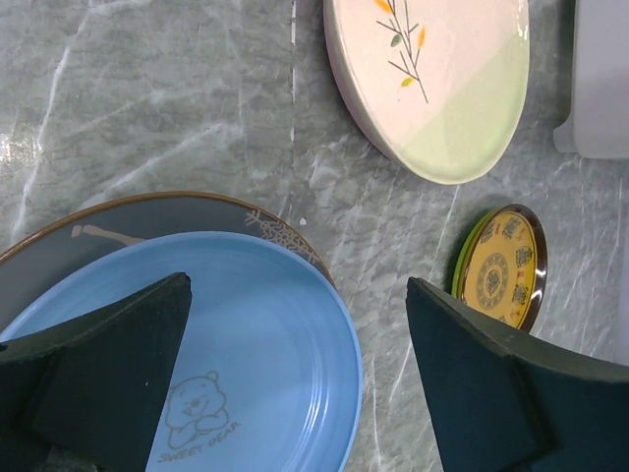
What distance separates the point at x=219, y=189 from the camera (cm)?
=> 22.1
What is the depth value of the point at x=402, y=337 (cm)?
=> 31.9
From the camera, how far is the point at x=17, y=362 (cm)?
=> 6.5
